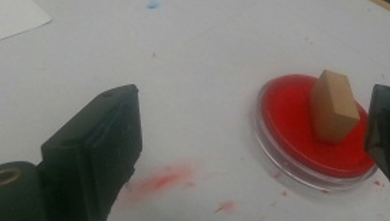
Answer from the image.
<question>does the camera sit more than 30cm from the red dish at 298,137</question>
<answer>Nope</answer>
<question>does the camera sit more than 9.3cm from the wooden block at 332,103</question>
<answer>Yep</answer>
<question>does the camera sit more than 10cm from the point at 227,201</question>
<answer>Yep</answer>
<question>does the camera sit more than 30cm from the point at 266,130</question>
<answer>Nope</answer>
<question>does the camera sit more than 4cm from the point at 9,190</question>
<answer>Yep</answer>
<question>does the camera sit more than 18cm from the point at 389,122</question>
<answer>Nope</answer>
